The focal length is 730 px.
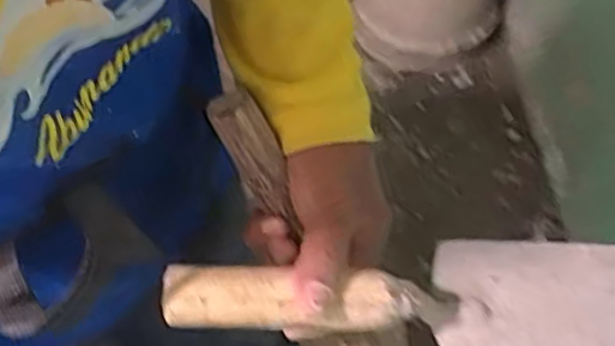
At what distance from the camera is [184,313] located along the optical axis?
39.3 cm

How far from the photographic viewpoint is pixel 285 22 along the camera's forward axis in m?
0.414

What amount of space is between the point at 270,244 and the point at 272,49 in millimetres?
114

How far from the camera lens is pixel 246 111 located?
1.337ft

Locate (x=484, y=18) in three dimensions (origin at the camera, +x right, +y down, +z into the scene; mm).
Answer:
(363, -329, 1627)

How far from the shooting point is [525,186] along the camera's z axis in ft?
4.957

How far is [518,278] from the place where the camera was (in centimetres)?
45.3

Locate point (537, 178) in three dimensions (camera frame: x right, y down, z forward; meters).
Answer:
(0.429, 0.010, 1.501)

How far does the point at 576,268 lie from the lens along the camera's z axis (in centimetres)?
45.0

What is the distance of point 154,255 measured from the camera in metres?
0.436

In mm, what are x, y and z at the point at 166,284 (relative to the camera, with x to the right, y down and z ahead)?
(-79, 62, 399)

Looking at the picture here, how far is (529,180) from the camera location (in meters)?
1.507

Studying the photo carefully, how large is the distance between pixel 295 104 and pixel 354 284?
10.5cm

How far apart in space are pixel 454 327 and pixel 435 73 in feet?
4.046

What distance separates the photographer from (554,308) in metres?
0.443
